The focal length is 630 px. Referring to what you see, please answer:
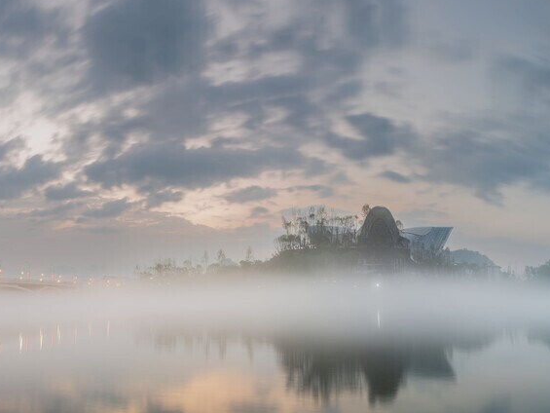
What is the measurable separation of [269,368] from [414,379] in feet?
39.1

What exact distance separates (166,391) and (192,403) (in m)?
5.20

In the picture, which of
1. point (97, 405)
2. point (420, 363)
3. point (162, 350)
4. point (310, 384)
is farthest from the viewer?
point (162, 350)

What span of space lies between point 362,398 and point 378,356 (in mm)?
24818

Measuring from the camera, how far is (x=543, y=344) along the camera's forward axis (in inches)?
3200

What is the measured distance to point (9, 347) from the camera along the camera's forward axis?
67.0m

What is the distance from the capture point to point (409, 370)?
170 ft

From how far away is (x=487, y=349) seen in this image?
72906 millimetres

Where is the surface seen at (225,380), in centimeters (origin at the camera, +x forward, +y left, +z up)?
(4550, 370, -1280)

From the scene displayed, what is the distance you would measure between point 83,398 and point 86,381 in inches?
300

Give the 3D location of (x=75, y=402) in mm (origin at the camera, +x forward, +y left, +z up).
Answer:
(34798, 11526, -11337)

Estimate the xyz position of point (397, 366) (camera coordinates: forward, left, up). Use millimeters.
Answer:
(53960, -10281, -13621)

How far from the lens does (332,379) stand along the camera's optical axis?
45.4m

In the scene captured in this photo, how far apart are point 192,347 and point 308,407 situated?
127 feet

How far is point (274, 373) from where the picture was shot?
1940 inches

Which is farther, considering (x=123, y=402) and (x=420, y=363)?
(x=420, y=363)

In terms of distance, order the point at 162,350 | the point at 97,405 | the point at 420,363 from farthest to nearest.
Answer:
the point at 162,350
the point at 420,363
the point at 97,405

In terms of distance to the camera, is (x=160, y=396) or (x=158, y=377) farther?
(x=158, y=377)

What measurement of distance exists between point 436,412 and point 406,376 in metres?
13.5

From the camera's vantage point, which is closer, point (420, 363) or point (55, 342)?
point (420, 363)

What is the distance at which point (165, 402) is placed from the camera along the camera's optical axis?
35.8 m

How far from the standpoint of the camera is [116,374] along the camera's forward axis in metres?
47.5

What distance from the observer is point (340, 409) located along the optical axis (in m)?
34.1
